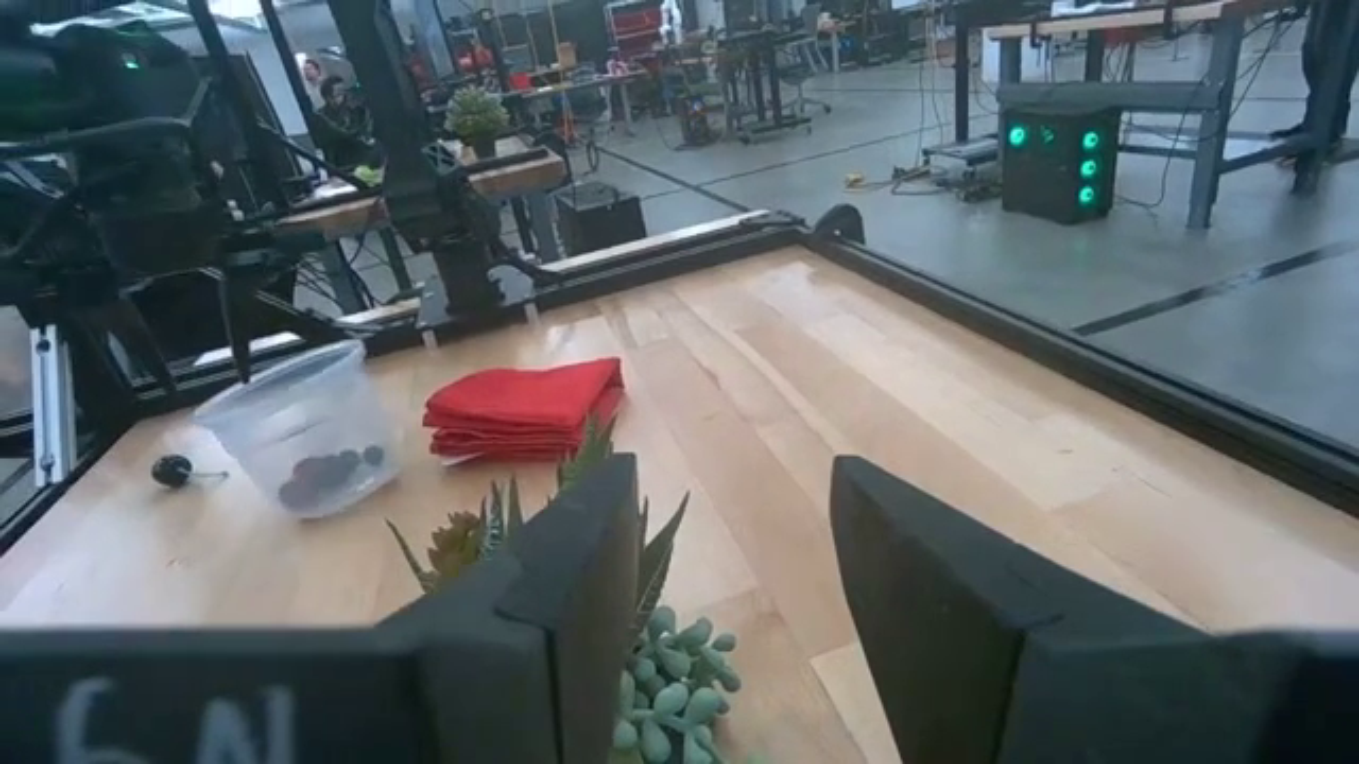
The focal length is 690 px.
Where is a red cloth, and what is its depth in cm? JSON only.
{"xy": [512, 412], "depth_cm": 47.6}
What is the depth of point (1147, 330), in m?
2.243
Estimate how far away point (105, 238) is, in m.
0.382
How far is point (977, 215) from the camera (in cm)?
360.9
